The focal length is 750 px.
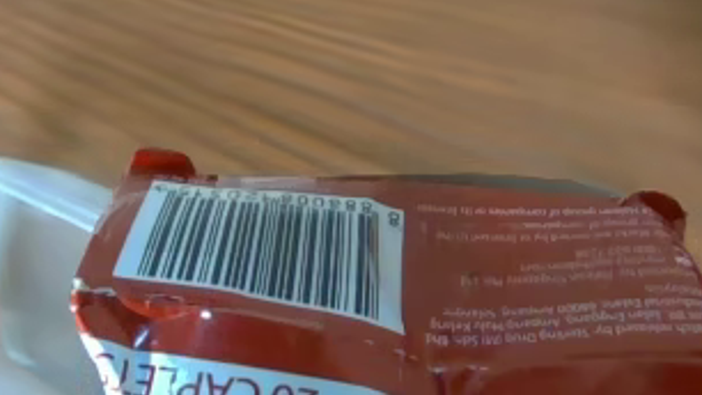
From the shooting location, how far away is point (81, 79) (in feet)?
1.339

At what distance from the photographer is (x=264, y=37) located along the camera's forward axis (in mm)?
360

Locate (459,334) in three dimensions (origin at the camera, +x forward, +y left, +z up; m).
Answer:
(0.069, -0.010, -0.013)

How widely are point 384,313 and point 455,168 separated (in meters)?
0.249

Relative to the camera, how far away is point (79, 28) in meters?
0.412

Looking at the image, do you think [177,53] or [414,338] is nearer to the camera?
[414,338]

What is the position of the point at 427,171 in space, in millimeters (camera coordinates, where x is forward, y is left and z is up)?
(317, -33, 11)

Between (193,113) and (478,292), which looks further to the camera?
(193,113)

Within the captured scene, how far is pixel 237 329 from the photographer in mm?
69

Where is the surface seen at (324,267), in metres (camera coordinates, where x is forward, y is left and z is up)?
(0.074, 0.003, -0.007)

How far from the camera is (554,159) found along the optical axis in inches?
11.69

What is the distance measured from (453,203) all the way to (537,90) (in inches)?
9.17

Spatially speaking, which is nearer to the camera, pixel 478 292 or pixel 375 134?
pixel 478 292

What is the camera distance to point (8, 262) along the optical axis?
416 mm

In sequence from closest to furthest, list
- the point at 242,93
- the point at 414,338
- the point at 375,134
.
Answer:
the point at 414,338
the point at 375,134
the point at 242,93

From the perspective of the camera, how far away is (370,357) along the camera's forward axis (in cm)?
6.7

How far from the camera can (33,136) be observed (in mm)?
420

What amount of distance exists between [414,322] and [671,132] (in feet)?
0.792

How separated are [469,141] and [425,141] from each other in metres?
0.019

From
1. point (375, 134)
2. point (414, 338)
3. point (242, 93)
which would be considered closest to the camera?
point (414, 338)

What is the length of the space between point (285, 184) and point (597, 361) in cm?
3.8

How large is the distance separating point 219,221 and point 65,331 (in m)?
0.352

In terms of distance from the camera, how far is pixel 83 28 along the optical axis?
1.349ft
